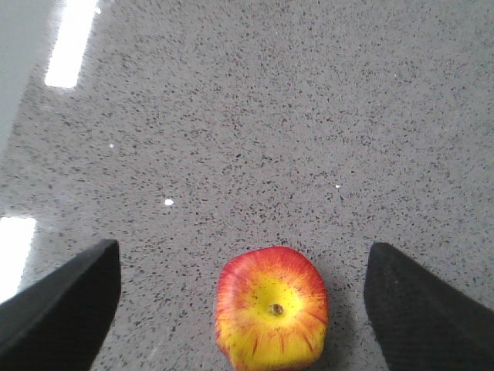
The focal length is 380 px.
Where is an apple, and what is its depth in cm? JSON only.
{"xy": [272, 297], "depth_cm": 22.0}
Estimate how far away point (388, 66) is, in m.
0.389
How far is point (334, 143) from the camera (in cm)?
34.2
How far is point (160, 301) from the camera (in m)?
0.269
